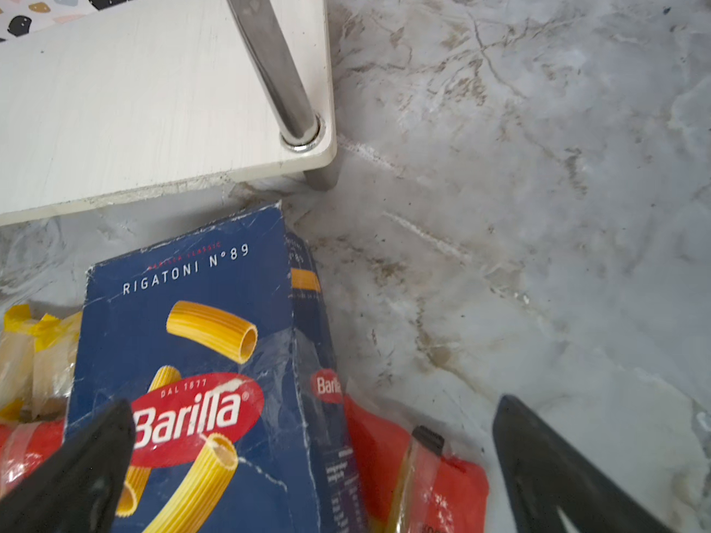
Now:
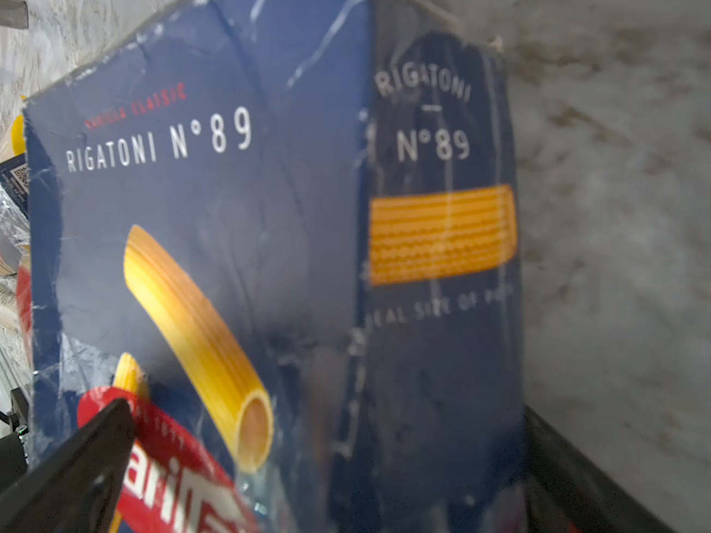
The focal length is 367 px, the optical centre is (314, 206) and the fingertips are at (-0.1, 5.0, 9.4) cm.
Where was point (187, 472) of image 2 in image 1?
[208, 393]
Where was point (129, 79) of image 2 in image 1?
[189, 244]
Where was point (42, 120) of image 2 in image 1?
[105, 275]
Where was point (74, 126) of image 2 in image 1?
[136, 271]
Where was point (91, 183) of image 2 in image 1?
[142, 294]
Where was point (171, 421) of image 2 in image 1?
[196, 377]
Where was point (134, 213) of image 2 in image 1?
[180, 295]
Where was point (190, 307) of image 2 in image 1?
[213, 319]
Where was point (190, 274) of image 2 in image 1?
[215, 306]
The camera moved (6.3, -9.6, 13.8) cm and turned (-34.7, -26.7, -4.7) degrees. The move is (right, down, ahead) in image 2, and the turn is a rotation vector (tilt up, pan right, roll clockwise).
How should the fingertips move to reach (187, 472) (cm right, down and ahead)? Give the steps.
Match in image 1: (208, 393)
Lens distortion: small
Corrected for the turn = (208, 393) rotated by (34.7, 26.7, 4.7) degrees = (385, 150)
Shift in y = 150 - 472 = -322 px
Pixels from centre = 150 - 206 = -56 px
Depth = (focal length × move down - pixels from centre × move ahead) / shift = (367 × (-9.6) - (-56) × 13.8) / (-322) = (-3523.2 - (-772.8)) / (-322) = -2750.4 / (-322) = 8.5 cm
Right of the camera ≈ -2.9 cm
Down from the camera ≈ 5.8 cm
From the fingertips = (right, down, depth) - fingertips = (-2.9, 5.8, 8.5) - (-0.1, 5.0, 9.4) = (-2.8, 0.8, -0.9) cm
Is that point where the fingertips would close? maybe
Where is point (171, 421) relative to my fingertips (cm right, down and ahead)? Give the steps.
Match in image 1: (196, 377)
Lens distortion: small
Corrected for the turn = (196, 377) rotated by (34.7, 26.7, 4.7) degrees = (375, 136)
Shift in y = 136 - 421 = -285 px
Pixels from centre = 136 - 206 = -70 px
Depth = (focal length × move down - pixels from centre × move ahead) / shift = (367 × (-9.6) - (-70) × 13.8) / (-285) = (-3523.2 - (-966)) / (-285) = -2557.2 / (-285) = 9.0 cm
Right of the camera ≈ -3.5 cm
Down from the camera ≈ 4.9 cm
From the fingertips = (right, down, depth) - fingertips = (-3.5, 4.9, 9.0) - (-0.1, 5.0, 9.4) = (-3.4, -0.1, -0.4) cm
Is that point where the fingertips would close? maybe
